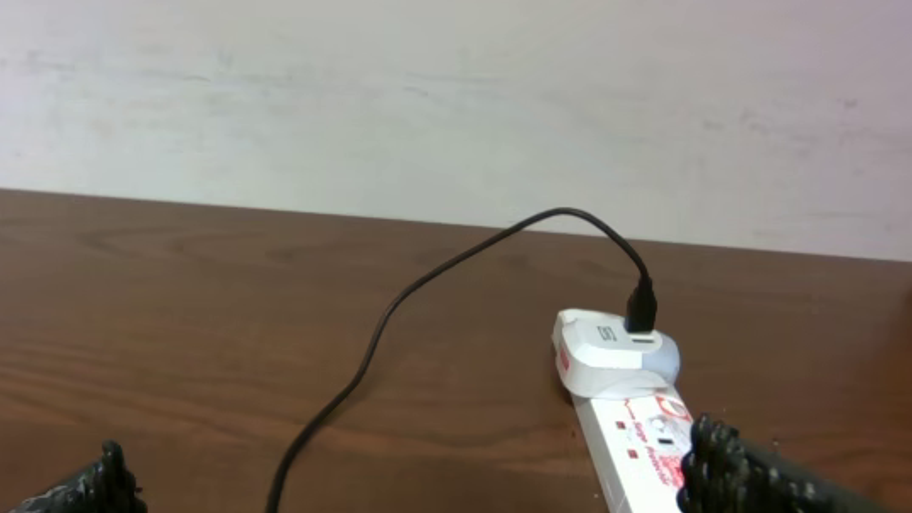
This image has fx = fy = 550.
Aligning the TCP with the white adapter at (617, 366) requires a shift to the right.
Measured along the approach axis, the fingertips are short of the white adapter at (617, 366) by 207mm.
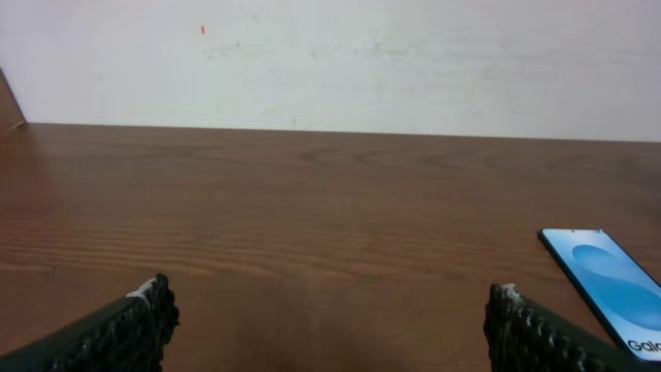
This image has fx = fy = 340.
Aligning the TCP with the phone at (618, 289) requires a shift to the right.
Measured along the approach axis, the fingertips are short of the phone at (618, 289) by 163mm.
